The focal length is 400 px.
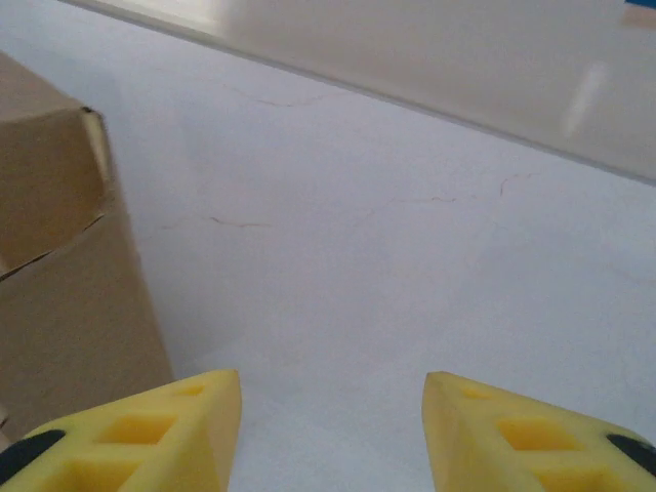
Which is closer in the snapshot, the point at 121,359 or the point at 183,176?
the point at 121,359

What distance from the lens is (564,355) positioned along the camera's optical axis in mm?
269

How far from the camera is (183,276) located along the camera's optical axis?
294 mm

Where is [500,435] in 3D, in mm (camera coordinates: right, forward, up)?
(29, 65, -31)

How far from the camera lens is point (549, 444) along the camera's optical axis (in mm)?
68

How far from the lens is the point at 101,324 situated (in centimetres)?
18.1

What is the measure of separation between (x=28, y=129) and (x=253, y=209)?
208 millimetres

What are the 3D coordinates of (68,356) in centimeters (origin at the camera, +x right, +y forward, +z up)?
(-11.2, 17.4, -4.8)

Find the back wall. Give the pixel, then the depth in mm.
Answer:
(410, 51), 428 mm

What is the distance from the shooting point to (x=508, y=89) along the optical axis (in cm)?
40.9

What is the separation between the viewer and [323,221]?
1.089 feet

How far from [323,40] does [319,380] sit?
387 millimetres

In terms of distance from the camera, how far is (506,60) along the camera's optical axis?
39.1 cm

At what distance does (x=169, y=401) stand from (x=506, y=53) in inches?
16.95

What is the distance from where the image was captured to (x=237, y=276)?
0.970ft

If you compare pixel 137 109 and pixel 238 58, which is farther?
pixel 238 58

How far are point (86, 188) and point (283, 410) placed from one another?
162 mm
